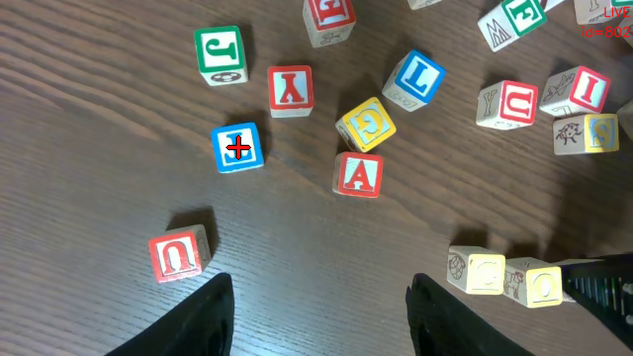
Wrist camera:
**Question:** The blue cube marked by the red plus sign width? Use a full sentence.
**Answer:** Width-wise, the blue cube marked by the red plus sign comes in at 1.2 inches.

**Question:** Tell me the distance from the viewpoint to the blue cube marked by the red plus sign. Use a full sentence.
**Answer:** The camera sees the blue cube marked by the red plus sign at a depth of 8.5 inches.

